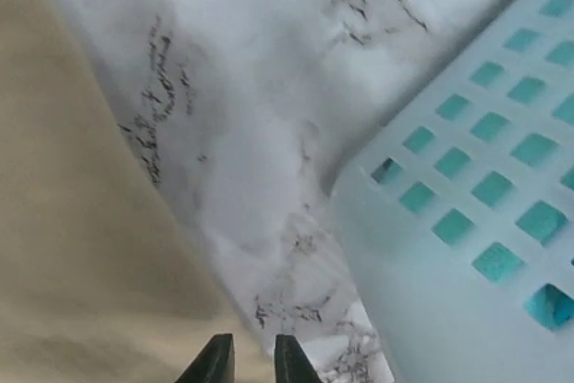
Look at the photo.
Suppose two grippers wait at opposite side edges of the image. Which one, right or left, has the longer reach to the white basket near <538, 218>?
left
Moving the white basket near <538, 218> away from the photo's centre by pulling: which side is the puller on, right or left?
right
